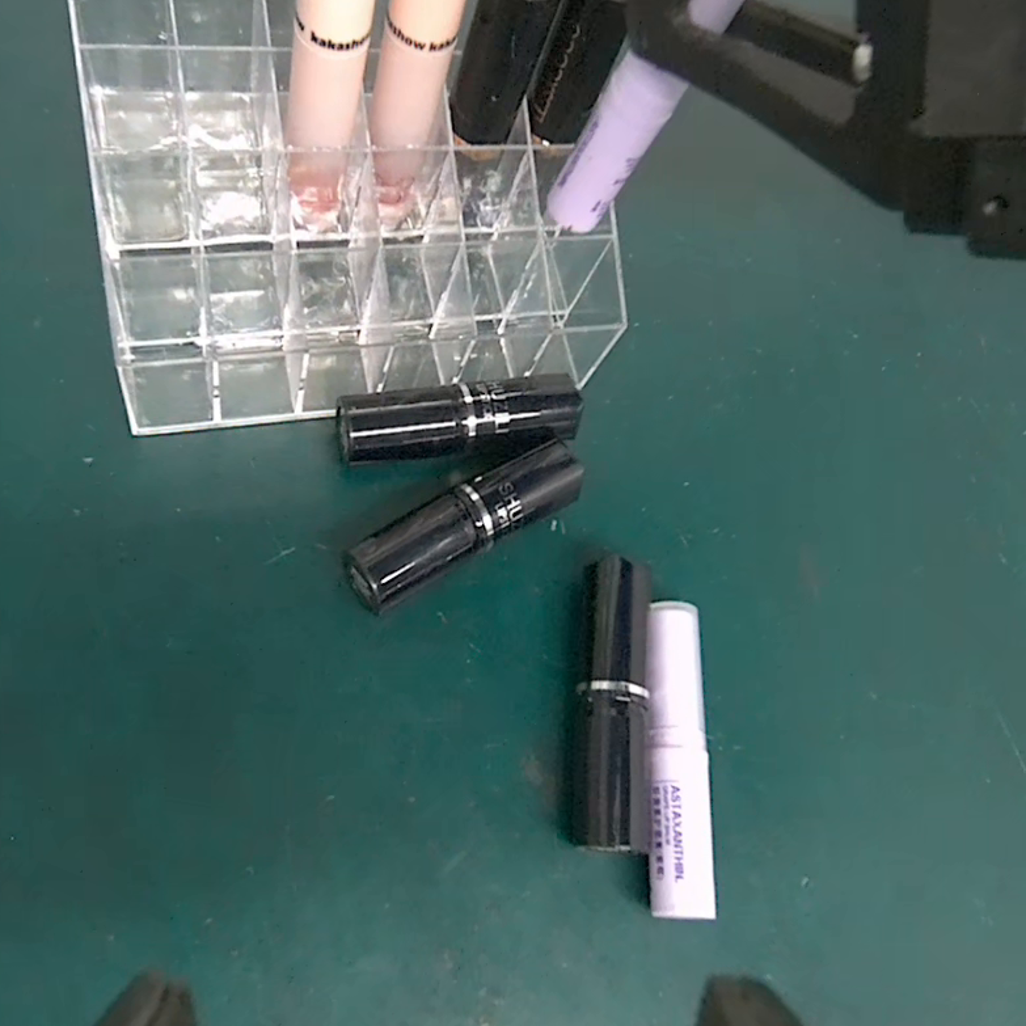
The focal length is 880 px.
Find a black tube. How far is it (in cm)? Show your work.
Pixel: (527, 486)
Endpoints: (352, 587), (574, 459)
Size in the image = sqrt((574 - 352)^2 + (587 - 459)^2) = 256 px
Real size ≈ 7.6 cm
Distance from the camera = focal length * real size / size in the image = 880 * 7.6 / 256 = 26.1 cm
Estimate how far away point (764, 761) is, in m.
0.264
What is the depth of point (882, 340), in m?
0.332
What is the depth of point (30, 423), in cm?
24.8
